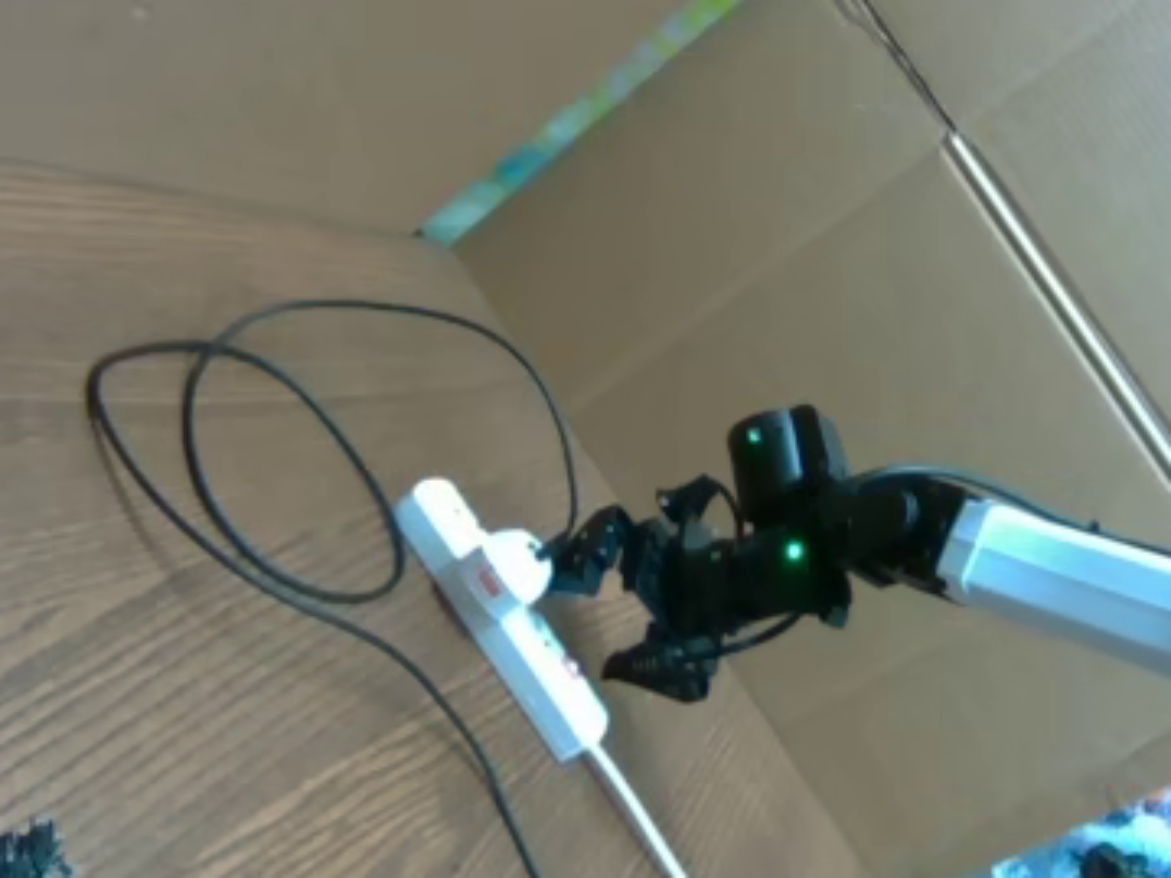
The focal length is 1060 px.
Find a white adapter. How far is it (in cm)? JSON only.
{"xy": [490, 572], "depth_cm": 66.8}
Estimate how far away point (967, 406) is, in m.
0.971
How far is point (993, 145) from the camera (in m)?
0.927
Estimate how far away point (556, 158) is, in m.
1.057
